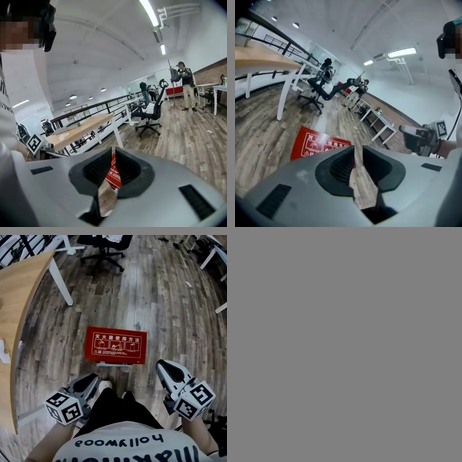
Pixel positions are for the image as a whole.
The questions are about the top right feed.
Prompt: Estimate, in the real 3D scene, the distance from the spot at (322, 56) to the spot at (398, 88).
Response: 5.99 metres

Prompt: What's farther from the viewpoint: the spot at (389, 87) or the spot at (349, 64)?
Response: the spot at (349, 64)

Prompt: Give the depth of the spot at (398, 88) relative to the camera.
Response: 2.53 metres

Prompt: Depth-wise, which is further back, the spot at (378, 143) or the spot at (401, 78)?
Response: the spot at (401, 78)

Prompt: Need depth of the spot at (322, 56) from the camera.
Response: 4.43 metres

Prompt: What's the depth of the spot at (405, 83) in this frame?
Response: 2.29 metres

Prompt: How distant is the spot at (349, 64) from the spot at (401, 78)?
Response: 3.91 metres

